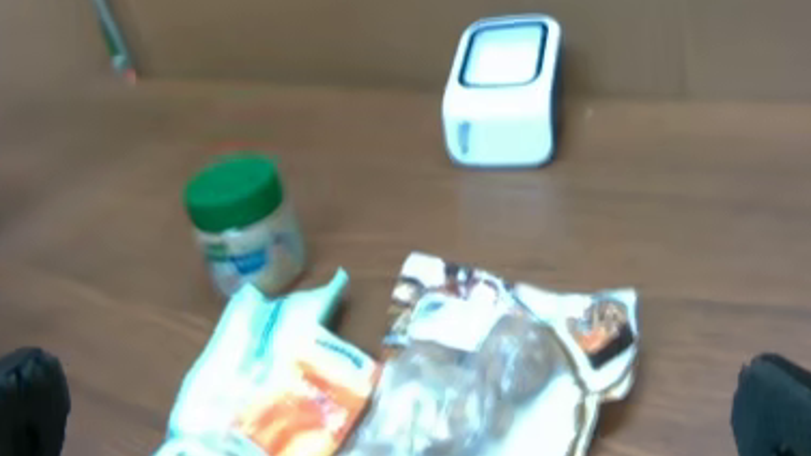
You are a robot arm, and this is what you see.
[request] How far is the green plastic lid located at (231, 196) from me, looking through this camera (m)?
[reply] Estimated at 0.457m.
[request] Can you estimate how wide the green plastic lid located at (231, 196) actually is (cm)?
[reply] My estimate is 6.3cm.
